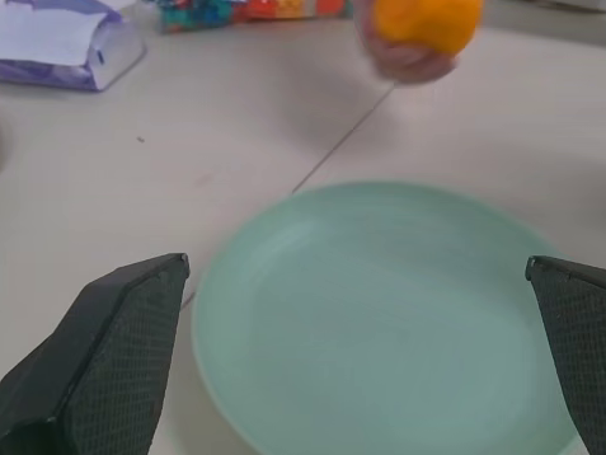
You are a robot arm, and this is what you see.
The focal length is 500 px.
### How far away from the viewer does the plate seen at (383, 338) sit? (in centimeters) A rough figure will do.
Approx. 25 cm.

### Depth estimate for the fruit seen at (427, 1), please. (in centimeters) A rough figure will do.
Approx. 32 cm.

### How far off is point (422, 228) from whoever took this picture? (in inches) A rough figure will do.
Approx. 12 in.

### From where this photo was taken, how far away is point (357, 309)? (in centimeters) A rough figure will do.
Approx. 27 cm.

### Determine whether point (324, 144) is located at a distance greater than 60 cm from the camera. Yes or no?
No.

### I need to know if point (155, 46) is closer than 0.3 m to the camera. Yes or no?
No.

